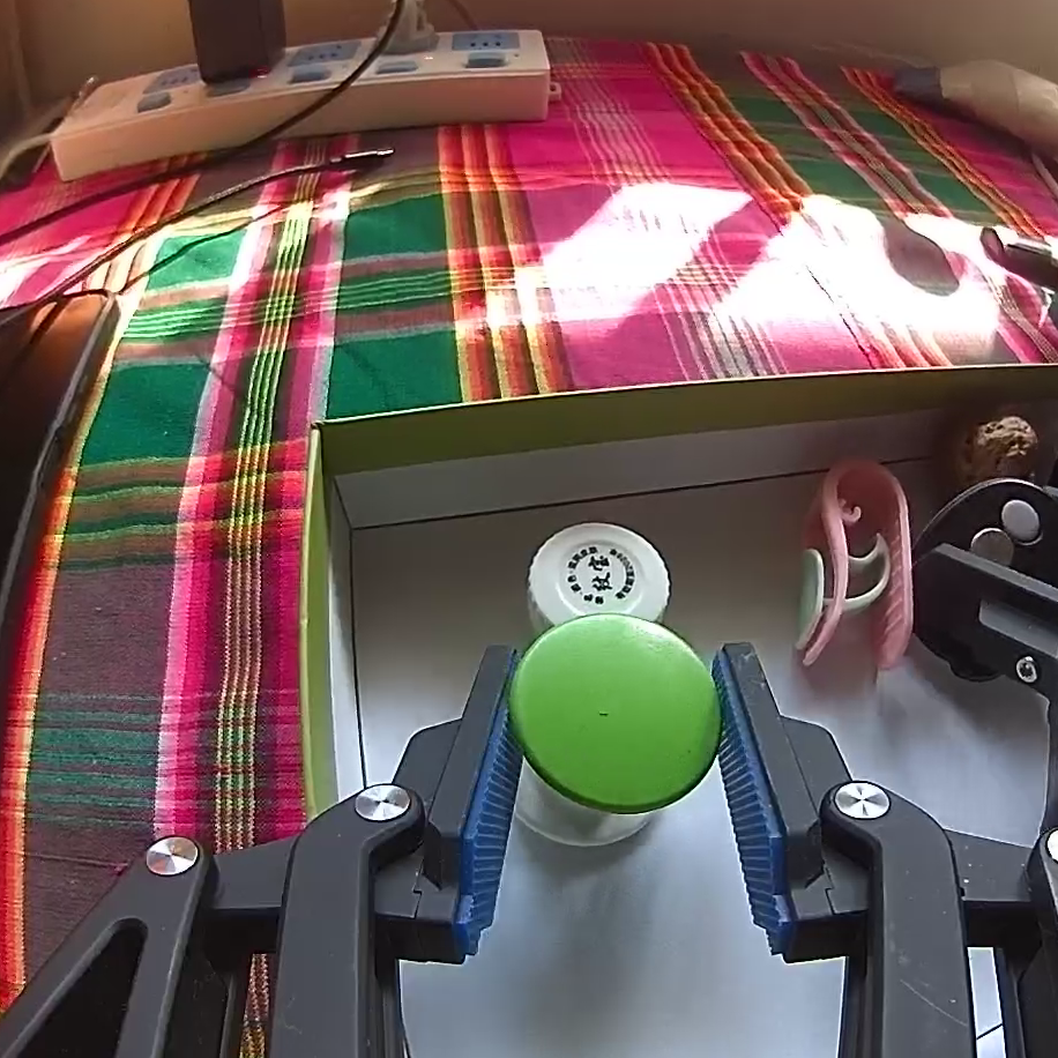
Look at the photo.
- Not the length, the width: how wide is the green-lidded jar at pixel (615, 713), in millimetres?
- 31 mm.
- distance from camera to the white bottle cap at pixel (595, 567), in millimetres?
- 135 mm.
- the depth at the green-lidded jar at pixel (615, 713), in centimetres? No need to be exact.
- 10 cm.
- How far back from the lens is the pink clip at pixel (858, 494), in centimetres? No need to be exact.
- 16 cm.
